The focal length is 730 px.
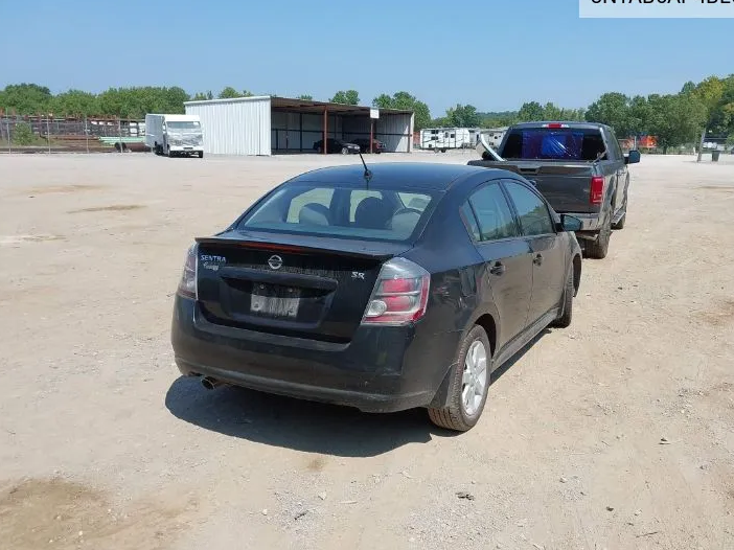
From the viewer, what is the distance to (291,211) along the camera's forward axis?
4967 mm

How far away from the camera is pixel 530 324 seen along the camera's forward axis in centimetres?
574

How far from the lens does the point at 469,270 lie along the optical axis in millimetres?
4506

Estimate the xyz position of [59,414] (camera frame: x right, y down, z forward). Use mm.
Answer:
(-2044, 928, 4844)

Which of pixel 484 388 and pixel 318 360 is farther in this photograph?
pixel 484 388

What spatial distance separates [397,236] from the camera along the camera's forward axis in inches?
175

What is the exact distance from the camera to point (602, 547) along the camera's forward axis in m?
3.39

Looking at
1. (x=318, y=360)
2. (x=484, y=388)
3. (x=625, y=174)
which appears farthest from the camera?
(x=625, y=174)

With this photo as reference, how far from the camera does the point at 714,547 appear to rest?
3.38 m

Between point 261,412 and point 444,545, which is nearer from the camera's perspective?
point 444,545

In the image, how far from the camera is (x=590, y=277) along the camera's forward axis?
973 centimetres

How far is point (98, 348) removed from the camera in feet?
20.3

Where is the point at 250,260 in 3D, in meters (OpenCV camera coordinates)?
(-0.68, -0.08, 4.28)

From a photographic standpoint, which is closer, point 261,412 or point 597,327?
point 261,412

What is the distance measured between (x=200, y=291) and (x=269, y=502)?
4.55ft

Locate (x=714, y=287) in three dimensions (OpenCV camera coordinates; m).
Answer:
(4.39, 0.15, 9.09)

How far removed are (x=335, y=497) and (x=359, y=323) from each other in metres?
0.94

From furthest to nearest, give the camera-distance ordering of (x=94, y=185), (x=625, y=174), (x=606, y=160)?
1. (x=94, y=185)
2. (x=625, y=174)
3. (x=606, y=160)

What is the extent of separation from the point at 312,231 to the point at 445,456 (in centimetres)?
163

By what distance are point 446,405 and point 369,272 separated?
970 mm

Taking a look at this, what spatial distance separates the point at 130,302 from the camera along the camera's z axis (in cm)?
774

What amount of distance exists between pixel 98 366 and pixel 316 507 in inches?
111

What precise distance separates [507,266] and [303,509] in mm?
2274
